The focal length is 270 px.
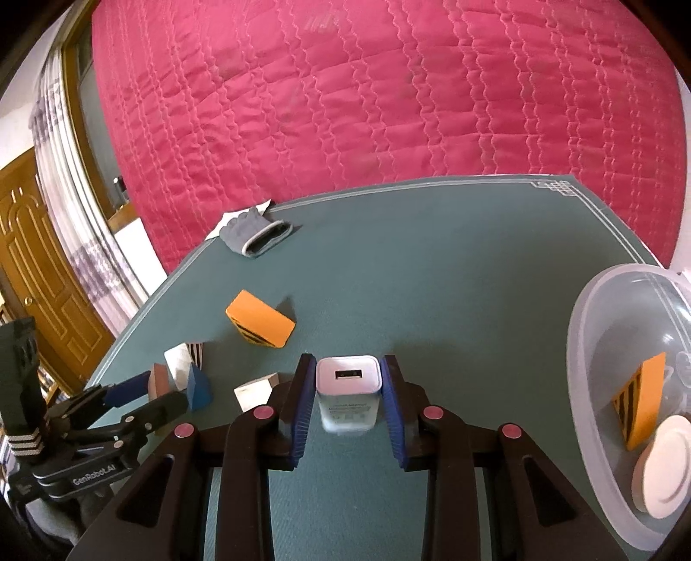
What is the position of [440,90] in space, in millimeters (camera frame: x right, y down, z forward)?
(164, -349, 342)

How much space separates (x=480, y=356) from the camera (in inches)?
6.43

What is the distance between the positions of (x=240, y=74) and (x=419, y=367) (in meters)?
0.609

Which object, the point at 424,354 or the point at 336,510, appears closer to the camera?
the point at 336,510

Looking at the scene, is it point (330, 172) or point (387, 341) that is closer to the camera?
point (387, 341)

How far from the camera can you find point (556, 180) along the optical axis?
333 mm

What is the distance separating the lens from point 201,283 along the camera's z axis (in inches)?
14.50

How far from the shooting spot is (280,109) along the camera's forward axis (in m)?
0.425

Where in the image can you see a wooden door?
(39,268)

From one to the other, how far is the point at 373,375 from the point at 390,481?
0.229ft

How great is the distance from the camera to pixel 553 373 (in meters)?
0.131

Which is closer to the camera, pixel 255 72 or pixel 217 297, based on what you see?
pixel 217 297

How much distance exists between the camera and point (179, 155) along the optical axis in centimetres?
52.6

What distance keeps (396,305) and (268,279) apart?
0.549 feet

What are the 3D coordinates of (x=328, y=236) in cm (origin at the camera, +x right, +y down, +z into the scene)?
(-2.3, -7.7, 36.0)

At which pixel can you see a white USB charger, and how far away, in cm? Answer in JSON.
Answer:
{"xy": [348, 376], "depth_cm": 11.2}

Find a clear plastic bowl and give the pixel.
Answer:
(579, 345)

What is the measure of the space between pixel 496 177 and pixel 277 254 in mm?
391

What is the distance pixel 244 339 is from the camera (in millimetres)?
243

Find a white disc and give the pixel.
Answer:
[665,471]

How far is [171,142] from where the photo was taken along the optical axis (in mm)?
506
